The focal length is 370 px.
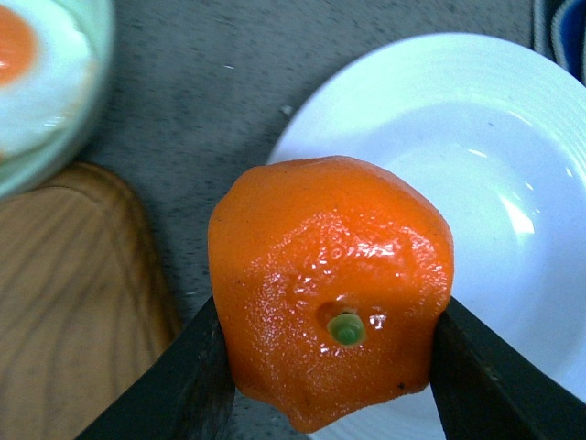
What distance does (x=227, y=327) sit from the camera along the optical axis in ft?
0.257

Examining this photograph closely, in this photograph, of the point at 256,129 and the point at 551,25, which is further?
the point at 551,25

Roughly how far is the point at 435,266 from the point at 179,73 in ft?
0.523

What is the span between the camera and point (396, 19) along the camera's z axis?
0.678 feet

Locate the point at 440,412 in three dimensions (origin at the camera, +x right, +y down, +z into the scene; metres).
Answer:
(0.035, 0.044, 0.086)

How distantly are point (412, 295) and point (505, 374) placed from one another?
22mm

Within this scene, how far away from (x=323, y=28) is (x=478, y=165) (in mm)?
111

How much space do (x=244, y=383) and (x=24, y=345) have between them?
0.402 feet

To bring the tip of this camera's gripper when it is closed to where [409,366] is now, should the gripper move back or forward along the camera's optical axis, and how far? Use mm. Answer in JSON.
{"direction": "back", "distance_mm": 19}

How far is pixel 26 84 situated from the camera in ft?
0.476

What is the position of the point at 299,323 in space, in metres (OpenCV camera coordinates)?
(0.002, 0.021, 0.079)

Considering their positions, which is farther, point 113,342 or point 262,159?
point 262,159

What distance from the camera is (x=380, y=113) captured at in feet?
0.551

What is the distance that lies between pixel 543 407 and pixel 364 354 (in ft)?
0.109

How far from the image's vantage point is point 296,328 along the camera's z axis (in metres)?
0.079

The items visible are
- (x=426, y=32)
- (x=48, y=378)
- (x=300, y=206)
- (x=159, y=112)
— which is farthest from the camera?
(x=426, y=32)

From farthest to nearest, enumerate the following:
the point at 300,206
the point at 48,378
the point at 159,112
the point at 159,112 > the point at 48,378 > the point at 300,206

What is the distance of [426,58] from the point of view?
0.546 ft

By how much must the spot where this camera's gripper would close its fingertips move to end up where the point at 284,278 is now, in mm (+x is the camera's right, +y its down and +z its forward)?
(-12, -7, -26)

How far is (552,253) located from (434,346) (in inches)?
5.73

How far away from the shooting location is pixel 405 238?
78 mm

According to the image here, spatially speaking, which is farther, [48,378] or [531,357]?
[531,357]

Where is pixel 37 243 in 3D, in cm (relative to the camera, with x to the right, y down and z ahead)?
(-10.9, 0.8, 15.5)

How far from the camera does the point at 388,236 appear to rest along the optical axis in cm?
7.8

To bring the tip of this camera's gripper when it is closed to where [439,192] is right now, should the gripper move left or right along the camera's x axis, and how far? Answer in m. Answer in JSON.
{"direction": "right", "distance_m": 0.065}

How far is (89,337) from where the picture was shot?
156 mm

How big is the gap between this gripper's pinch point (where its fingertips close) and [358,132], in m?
0.091
